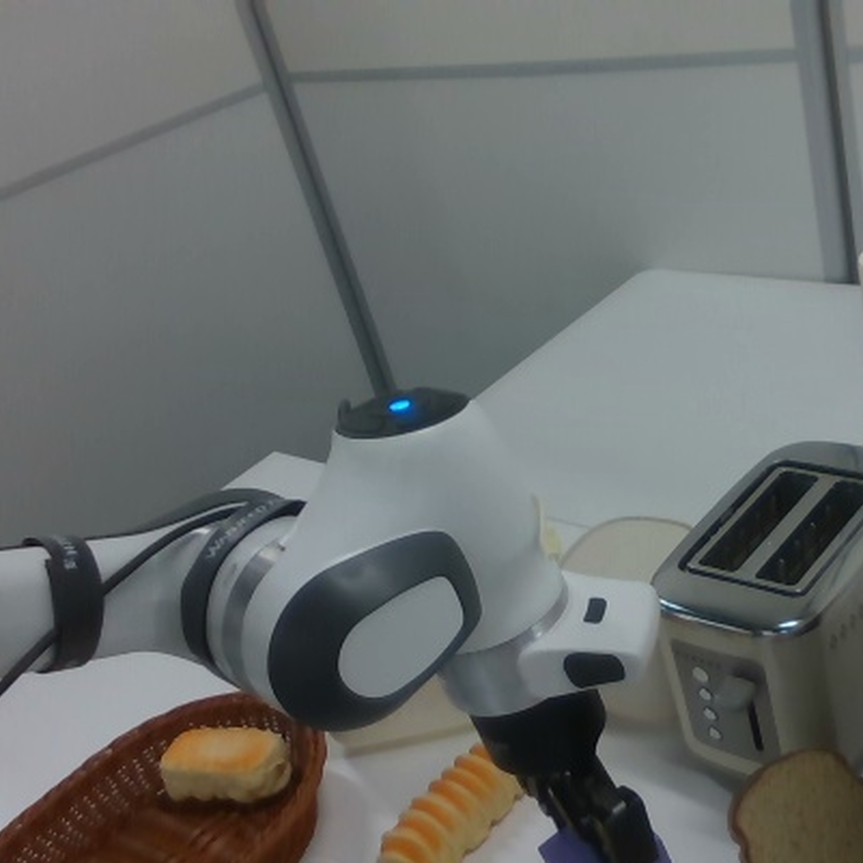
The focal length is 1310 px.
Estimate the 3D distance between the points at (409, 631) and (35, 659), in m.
0.182
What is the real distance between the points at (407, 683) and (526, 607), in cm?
8.6
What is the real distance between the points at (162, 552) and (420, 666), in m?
0.155
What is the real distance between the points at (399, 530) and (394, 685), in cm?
7.5
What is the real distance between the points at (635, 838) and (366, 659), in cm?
22.3
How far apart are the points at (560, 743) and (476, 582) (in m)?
0.126
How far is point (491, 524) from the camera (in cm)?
66.0
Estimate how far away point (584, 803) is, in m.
0.757
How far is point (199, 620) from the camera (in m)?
0.656
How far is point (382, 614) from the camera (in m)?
0.613
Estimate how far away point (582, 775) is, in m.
0.753
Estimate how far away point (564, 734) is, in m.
0.737
